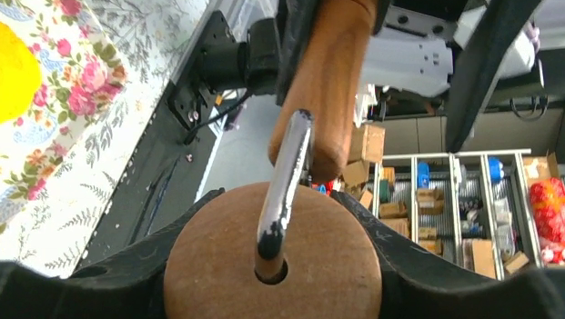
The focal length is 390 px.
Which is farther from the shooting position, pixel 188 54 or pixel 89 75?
pixel 188 54

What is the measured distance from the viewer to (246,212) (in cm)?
7.8

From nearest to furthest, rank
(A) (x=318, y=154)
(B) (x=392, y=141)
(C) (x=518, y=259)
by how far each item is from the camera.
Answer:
(A) (x=318, y=154) < (C) (x=518, y=259) < (B) (x=392, y=141)

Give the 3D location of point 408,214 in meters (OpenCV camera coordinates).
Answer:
(1.293, 0.564, 3.987)

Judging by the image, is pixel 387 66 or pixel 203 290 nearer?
pixel 203 290

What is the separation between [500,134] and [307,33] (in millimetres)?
4762

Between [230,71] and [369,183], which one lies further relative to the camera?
[369,183]

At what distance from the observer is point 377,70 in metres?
0.486

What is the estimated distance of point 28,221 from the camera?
0.994ft

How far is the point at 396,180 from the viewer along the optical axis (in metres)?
4.391

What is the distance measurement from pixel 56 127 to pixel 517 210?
4.104 meters

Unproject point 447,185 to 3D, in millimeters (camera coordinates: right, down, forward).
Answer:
(1739, 276, 4102)

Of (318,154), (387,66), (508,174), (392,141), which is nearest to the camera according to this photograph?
(318,154)

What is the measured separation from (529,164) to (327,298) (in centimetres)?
452.0

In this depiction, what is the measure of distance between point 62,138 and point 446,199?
414.2 centimetres

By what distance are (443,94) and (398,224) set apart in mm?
3548

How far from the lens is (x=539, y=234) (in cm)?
339.0

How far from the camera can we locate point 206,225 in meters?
0.077

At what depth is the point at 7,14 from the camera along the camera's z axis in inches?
11.43

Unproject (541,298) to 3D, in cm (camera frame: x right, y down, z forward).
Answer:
(2.1, 1.1, 3.2)

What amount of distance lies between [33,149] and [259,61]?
253 millimetres

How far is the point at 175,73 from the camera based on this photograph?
486mm

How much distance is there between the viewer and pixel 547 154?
398.2 centimetres
